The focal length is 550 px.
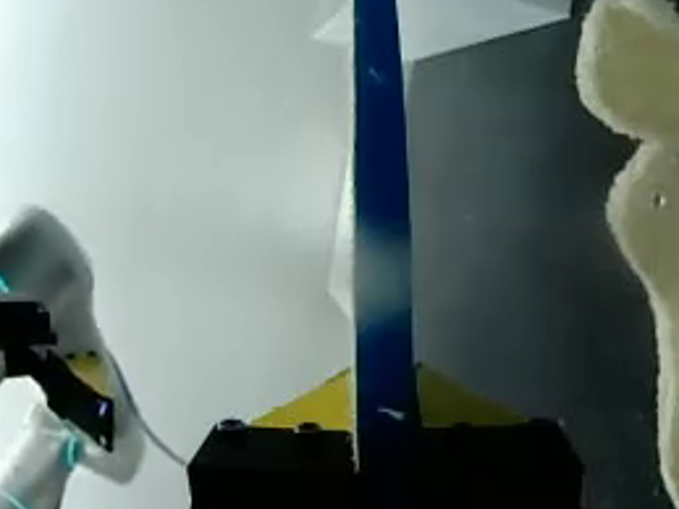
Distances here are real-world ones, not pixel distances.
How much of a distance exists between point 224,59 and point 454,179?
108.7cm

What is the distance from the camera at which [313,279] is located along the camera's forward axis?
5.276 feet

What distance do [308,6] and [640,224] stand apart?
1458 mm

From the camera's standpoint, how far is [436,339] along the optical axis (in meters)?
0.547

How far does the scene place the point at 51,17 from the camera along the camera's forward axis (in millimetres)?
1301

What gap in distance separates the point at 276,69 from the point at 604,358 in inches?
52.71

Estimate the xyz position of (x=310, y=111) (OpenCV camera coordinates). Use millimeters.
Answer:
(-84, -396, 1511)

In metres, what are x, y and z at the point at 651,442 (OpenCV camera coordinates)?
(0.163, 0.108, 0.254)

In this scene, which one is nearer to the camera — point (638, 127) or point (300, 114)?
point (638, 127)

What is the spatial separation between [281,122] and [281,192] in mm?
197

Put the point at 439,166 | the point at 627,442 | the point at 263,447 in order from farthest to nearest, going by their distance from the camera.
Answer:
the point at 439,166
the point at 627,442
the point at 263,447

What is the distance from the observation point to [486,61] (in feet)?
1.643

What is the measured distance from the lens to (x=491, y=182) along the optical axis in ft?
1.539

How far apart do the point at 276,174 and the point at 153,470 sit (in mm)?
1024

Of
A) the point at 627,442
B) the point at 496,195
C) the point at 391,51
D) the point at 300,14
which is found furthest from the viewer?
the point at 300,14

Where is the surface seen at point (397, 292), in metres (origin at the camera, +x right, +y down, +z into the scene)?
(0.010, 0.006, 0.093)

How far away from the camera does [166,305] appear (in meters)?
1.539

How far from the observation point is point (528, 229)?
0.406m

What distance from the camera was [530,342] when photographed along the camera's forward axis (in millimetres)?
386

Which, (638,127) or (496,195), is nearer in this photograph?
(638,127)

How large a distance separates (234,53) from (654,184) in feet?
4.687

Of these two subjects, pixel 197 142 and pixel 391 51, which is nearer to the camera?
pixel 391 51

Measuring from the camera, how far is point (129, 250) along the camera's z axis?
1.487 m
